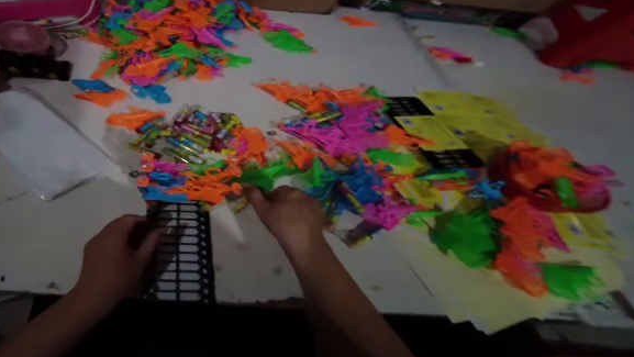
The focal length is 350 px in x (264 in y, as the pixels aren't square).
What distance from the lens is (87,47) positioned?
1.789ft

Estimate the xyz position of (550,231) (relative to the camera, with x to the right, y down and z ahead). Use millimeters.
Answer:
(290, 84, 660)

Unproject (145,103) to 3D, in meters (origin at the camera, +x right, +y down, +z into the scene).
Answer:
(-0.278, -0.164, 0.531)

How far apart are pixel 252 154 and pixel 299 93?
202mm

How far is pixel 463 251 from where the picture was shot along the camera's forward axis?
0.58m

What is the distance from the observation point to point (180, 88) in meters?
0.58

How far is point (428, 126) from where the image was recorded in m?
0.72

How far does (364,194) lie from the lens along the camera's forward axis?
0.55 m

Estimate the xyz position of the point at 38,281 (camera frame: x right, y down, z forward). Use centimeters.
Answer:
(-30.5, 16.6, 34.5)

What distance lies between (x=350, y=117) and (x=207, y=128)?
0.24 metres

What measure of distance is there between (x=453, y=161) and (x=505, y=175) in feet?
0.21

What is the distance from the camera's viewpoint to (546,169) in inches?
26.00

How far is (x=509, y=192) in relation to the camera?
2.196 ft

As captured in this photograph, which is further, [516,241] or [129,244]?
[516,241]

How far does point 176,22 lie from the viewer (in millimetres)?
589

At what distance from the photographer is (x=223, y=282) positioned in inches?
17.27

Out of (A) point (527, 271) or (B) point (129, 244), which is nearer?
(B) point (129, 244)

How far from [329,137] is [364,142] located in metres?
0.06

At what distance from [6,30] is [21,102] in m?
0.20

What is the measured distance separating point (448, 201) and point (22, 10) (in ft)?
2.77
